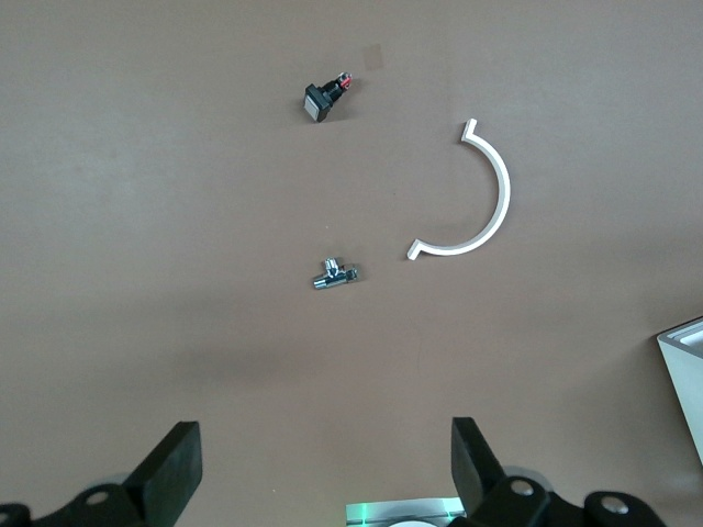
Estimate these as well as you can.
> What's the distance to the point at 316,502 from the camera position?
652mm.
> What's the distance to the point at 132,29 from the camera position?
532mm.
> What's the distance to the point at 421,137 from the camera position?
556mm.
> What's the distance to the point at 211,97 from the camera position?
547mm.
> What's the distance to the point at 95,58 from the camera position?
539mm.
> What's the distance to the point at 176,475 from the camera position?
130mm.
